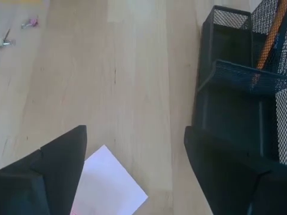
### How far is the orange pencil at x=272, y=33 laterally from where the fingertips are (m)? Just the number. Count right as positive.
0.171

### Does the TCP fall short of the orange pencil at x=272, y=33 after 0.06 meters along its heading? Answer yes or no.
Yes.

### How far is the orange pencil at x=272, y=33 from the tool's pointing line, up or down, in the wrist camera image (m)? Just the number. Positive means down.
-0.058

